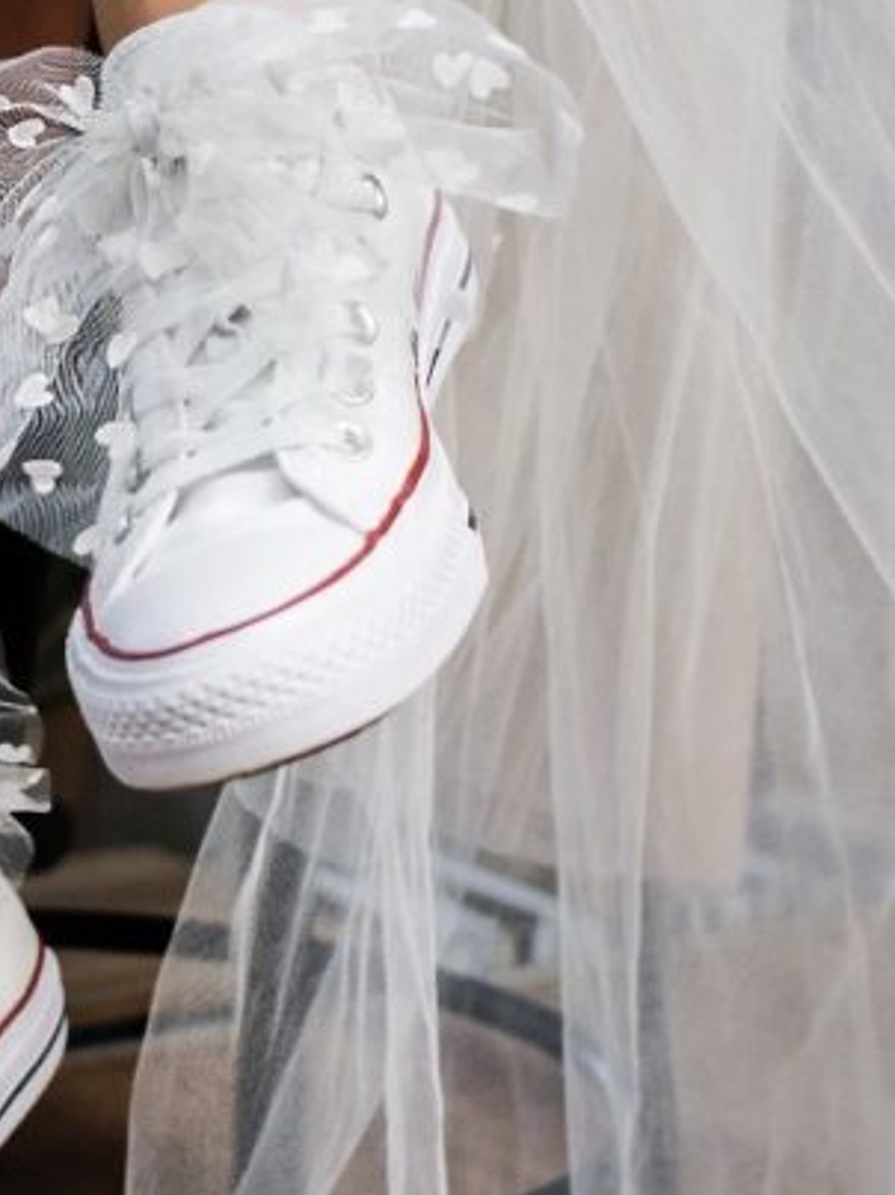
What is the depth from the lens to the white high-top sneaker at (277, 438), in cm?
67.1
